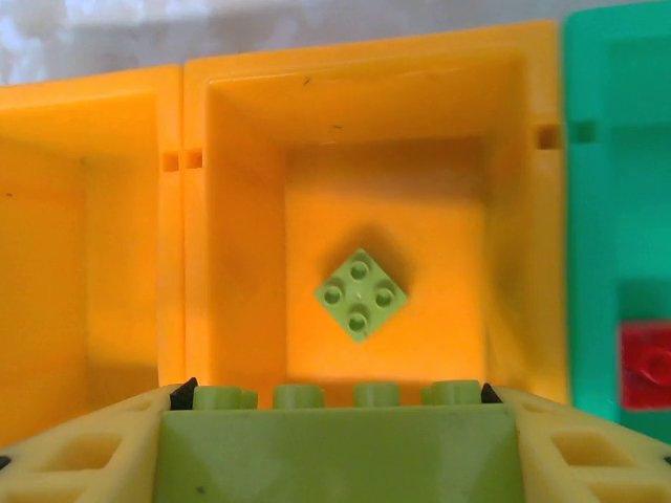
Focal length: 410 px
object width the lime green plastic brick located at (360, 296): 3.0 cm
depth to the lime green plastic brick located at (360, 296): 18.5 cm
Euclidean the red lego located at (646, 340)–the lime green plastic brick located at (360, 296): 11.5 cm
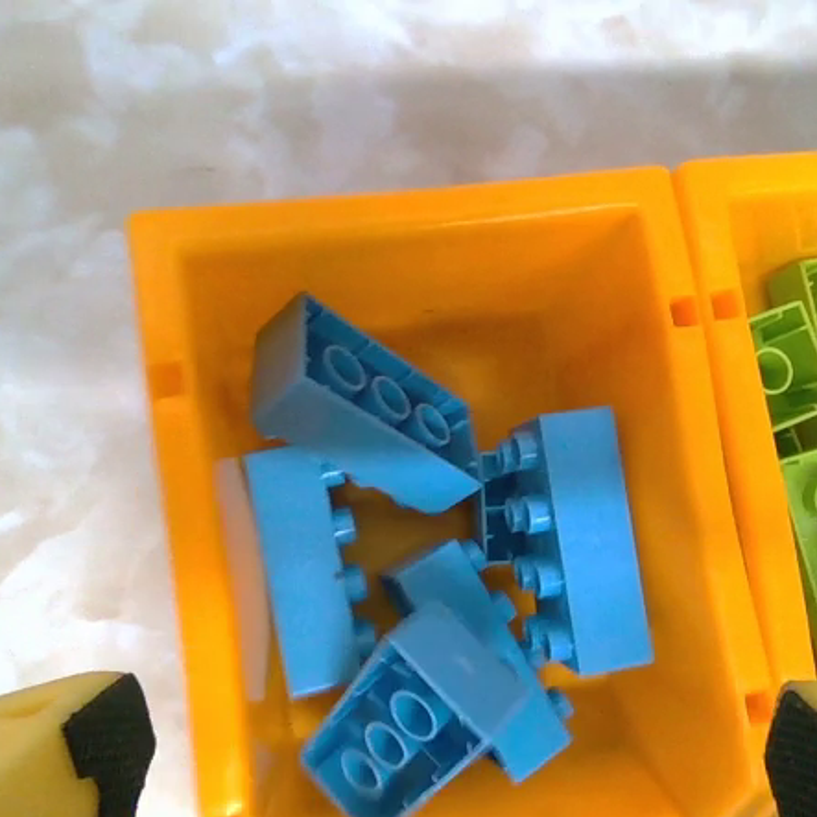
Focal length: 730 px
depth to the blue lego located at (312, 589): 18.7 cm
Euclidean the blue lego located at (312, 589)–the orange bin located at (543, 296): 10.6 cm
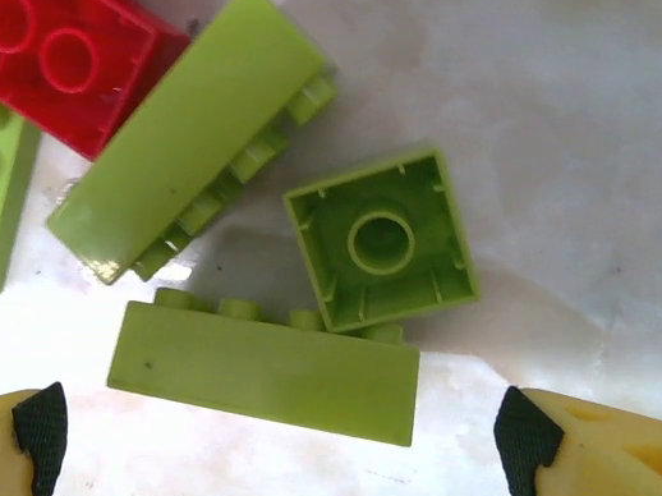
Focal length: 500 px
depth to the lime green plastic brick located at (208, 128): 9.2 cm
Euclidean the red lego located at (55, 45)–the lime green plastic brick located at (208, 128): 4.2 cm
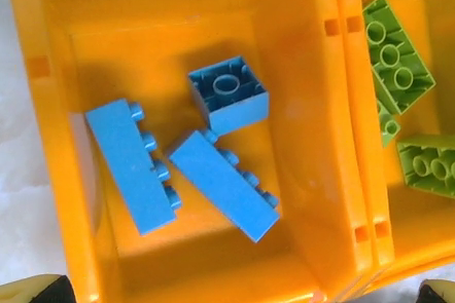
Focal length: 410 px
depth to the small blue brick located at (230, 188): 20.3 cm
